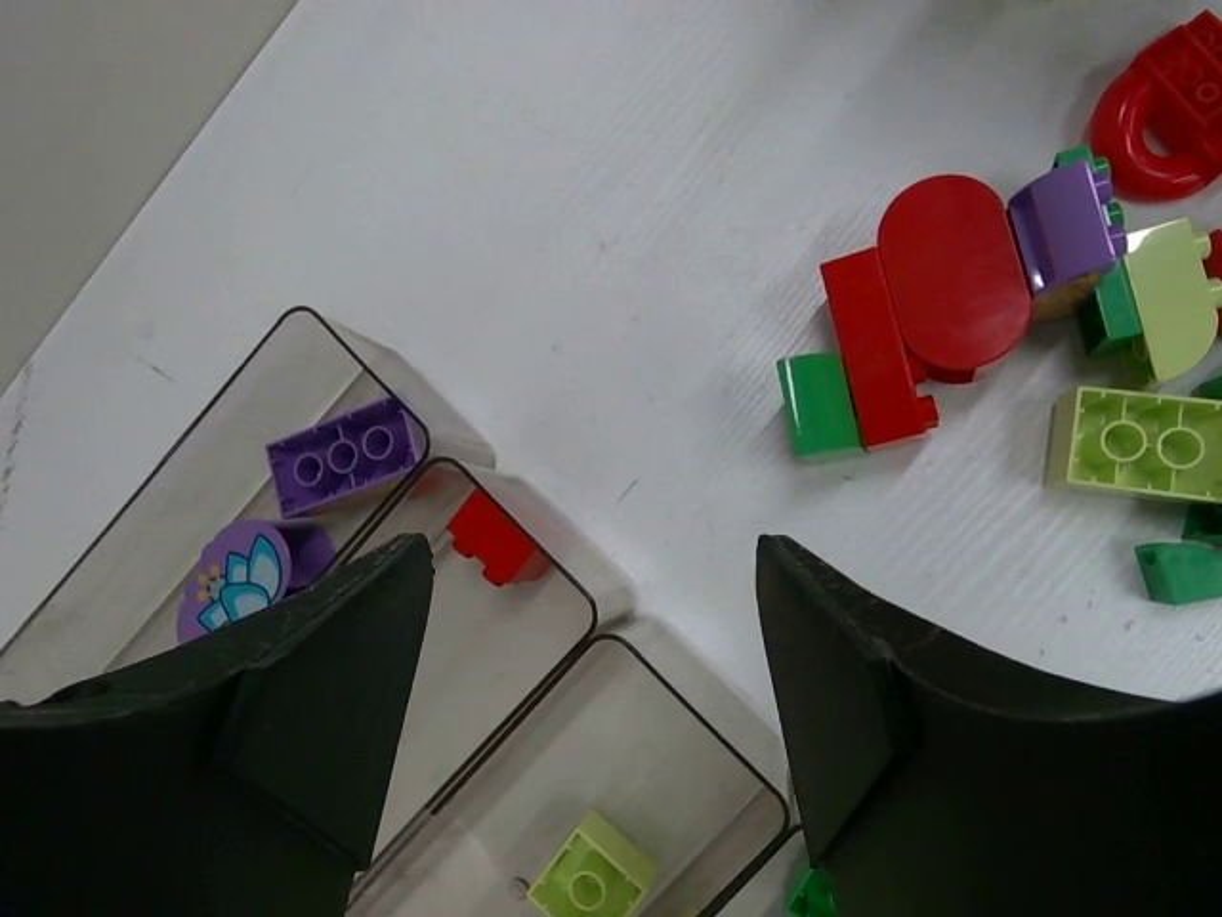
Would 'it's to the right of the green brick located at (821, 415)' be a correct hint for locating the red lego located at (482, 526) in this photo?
no
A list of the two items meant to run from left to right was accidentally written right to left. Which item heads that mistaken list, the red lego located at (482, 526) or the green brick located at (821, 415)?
the green brick
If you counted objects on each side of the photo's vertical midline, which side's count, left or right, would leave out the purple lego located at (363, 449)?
right
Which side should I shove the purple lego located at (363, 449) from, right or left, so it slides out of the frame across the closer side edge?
right
